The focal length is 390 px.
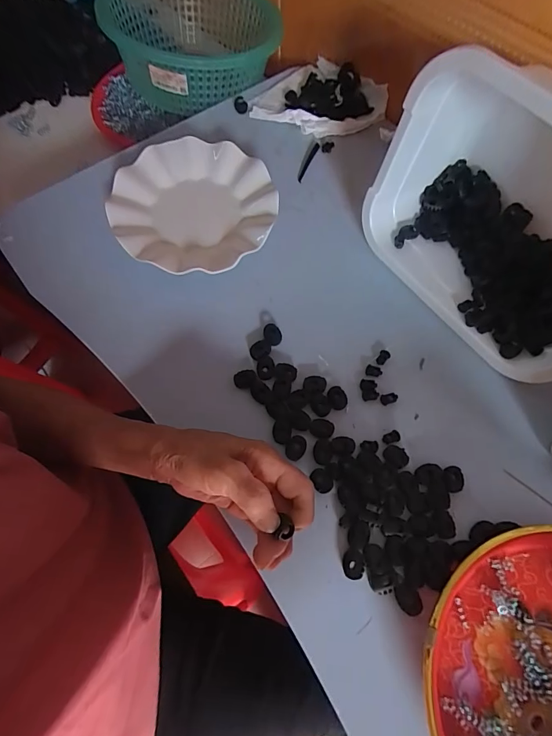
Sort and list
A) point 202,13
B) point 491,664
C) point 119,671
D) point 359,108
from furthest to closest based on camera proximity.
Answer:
1. point 202,13
2. point 359,108
3. point 119,671
4. point 491,664

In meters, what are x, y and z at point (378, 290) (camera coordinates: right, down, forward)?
(0.110, -0.083, 0.419)

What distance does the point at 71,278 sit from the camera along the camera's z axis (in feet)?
1.626

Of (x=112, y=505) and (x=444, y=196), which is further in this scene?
(x=444, y=196)

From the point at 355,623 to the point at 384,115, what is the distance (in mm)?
581

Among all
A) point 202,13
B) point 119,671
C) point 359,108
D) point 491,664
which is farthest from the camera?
point 202,13

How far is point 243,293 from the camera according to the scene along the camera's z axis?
417 mm

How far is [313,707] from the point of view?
16.07 inches

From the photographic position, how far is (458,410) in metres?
0.366

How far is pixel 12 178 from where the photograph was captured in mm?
591

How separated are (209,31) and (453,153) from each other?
1.759 feet

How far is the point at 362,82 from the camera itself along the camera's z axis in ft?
1.745

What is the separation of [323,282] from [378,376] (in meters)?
0.122

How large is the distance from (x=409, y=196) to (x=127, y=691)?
1.836 ft

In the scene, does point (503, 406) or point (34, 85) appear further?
point (34, 85)

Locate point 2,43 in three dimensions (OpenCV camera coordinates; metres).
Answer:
(-0.497, -0.590, 0.709)

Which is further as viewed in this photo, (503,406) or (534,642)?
(503,406)

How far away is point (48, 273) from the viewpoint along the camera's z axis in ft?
1.639

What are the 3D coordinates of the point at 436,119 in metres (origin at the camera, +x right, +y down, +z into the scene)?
(0.144, -0.222, 0.348)

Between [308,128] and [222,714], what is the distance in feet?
2.249

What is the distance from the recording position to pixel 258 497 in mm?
274

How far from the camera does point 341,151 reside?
51.1 cm

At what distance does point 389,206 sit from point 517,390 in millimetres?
225
